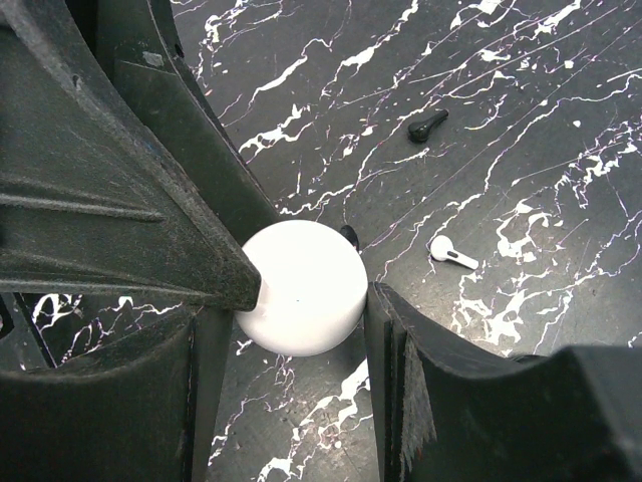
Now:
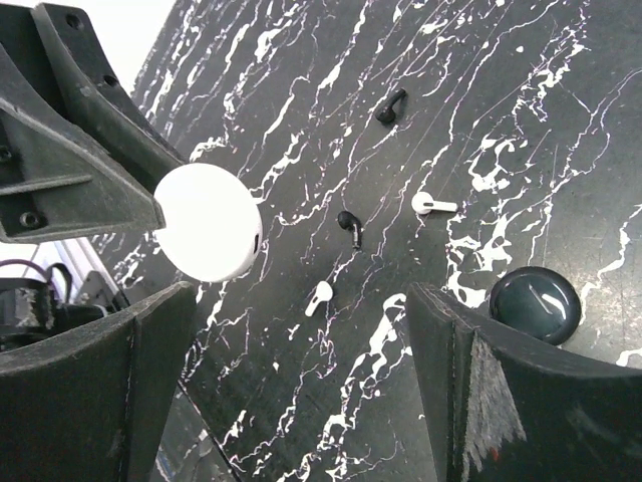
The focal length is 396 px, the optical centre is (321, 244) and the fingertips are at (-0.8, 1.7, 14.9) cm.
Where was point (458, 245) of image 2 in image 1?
[468, 306]
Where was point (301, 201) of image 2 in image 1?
[289, 191]
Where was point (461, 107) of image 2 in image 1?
[504, 159]
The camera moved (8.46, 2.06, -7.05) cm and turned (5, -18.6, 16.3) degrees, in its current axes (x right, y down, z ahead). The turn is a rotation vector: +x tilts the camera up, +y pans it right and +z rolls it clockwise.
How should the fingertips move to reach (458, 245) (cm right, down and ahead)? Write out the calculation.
In image 1: (468, 306)
Lens distortion: small
Corrected for the turn = (468, 306) rotated by (-5, 18.6, -16.3) degrees = (665, 284)
Disparity in x = 665 - 458 = 207 px
Pixels from centre = 665 - 321 = 344 px
Depth = (focal length × move right - pixels from centre × move ahead) / disparity = (396 × 8.46 - 344 × (-7.05)) / 207 = (3350.16 - (-2425.2)) / 207 = 5775.36 / 207 = 27.9 cm
Right of the camera = (x - centre x) × depth / focal length = (458 - 321) × 27.9 / 396 = 9.7 cm
Down from the camera = (y - centre y) × depth / focal length = (245 - 244) × 27.9 / 396 = 0.1 cm
Offset = (right, down, depth) - fingertips = (9.7, 0.1, 27.9) - (-0.8, 1.7, 14.9) = (10.5, -1.6, 13.0) cm
Is that point where the fingertips would close? no
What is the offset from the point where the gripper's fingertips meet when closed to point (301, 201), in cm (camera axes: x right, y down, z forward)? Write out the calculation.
In image 1: (289, 191)
Lens distortion: small
Corrected for the turn = (289, 191) rotated by (-5, 18.6, -16.3) degrees = (409, 218)
Disparity in x = 409 - 301 = 108 px
Pixels from centre = 409 - 321 = 88 px
Depth = (focal length × move right - pixels from centre × move ahead) / disparity = (396 × 8.46 - 88 × (-7.05)) / 108 = (3350.16 - (-620.4)) / 108 = 3970.56 / 108 = 36.8 cm
Right of the camera = (x - centre x) × depth / focal length = (301 - 321) × 36.8 / 396 = -1.9 cm
Down from the camera = (y - centre y) × depth / focal length = (201 - 244) × 36.8 / 396 = -4.0 cm
Offset = (right, down, depth) - fingertips = (-1.9, -4.0, 36.8) - (-0.8, 1.7, 14.9) = (-1.1, -5.7, 21.9) cm
Is that point where the fingertips would close? no
